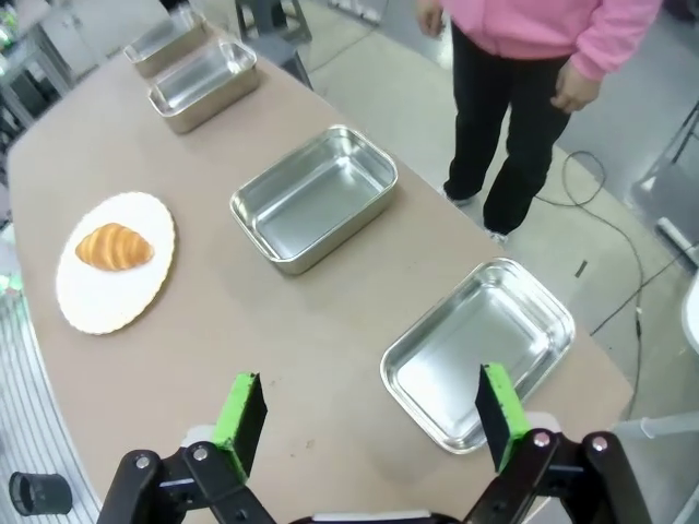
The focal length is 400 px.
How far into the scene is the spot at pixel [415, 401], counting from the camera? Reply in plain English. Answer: In camera coordinates, the spot at pixel [415, 401] has a depth of 39.0 cm.
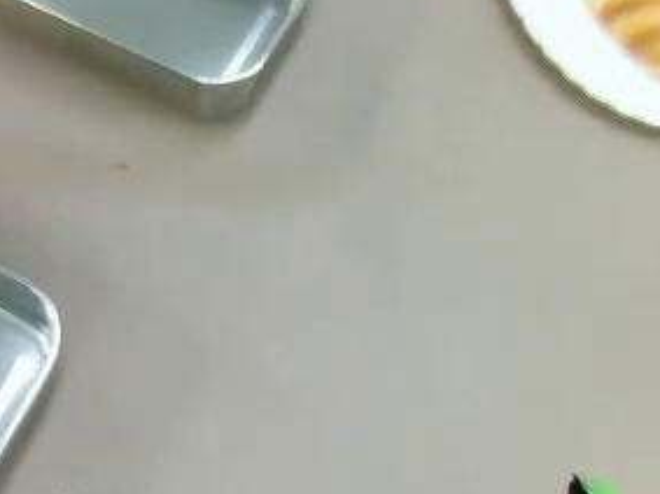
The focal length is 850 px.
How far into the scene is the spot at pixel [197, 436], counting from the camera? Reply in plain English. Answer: In camera coordinates, the spot at pixel [197, 436] has a depth of 40.4 cm.
